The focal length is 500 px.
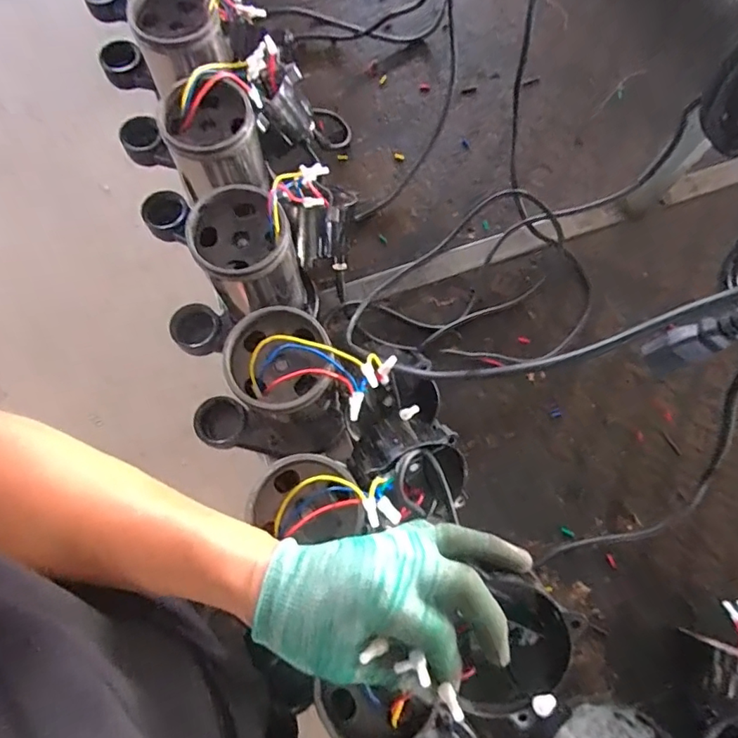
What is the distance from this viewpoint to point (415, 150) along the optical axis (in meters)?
0.694

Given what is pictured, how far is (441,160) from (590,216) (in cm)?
21.4

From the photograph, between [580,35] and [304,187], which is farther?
[580,35]

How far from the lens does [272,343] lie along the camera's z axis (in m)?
0.426

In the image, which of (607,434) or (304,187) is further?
(607,434)

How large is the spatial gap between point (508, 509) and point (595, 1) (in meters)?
0.794

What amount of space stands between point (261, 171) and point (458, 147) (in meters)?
0.281

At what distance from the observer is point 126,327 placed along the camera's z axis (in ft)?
6.667

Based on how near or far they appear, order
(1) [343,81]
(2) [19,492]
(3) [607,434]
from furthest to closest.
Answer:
(1) [343,81] > (3) [607,434] > (2) [19,492]

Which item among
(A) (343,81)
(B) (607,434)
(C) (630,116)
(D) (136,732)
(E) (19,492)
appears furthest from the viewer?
(A) (343,81)

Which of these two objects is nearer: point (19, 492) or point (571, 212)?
point (19, 492)

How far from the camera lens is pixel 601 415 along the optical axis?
1.954 feet

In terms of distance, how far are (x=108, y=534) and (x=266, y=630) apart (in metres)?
0.113

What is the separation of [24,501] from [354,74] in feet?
2.284

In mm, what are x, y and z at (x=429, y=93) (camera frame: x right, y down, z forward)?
(87, -393, 718)

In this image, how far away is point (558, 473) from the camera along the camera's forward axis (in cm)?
58.3

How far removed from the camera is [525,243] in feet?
2.134

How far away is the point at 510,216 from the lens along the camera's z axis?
26.03 inches

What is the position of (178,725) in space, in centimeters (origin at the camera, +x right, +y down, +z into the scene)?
(-11.9, 22.3, 31.4)

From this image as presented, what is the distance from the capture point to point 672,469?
0.585m

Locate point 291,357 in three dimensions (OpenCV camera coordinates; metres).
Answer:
(-0.068, -0.010, 0.440)

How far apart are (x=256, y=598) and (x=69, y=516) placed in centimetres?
12.5

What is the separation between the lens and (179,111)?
506 mm
